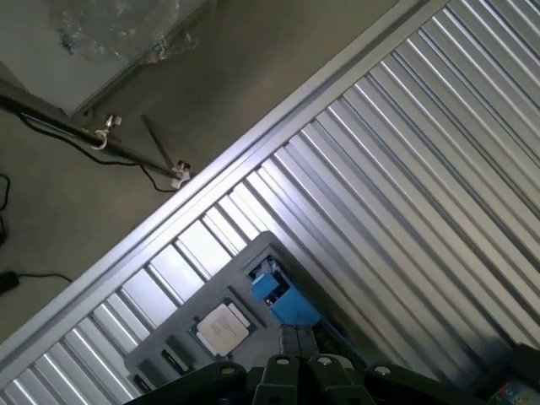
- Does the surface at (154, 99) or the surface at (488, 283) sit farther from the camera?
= surface at (154, 99)
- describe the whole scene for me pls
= A grey fixture holding a square metal-topped chip and a blue part sits on a ribbed silver metal surface, with the dark gripper at the bottom edge. Beyond the edge of the metal surface there's a grey-brown floor with black cables and a dark bar with clamp-like fittings. Some clear plastic wrap lies on a pale surface at the top left.
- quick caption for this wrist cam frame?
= A dark gripper reaches over a grey fixture with a processor-like chip and a blue part on a ribbed metal worktop.
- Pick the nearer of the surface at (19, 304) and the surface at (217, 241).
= surface at (217, 241)
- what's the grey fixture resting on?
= the ribbed silver metal surface
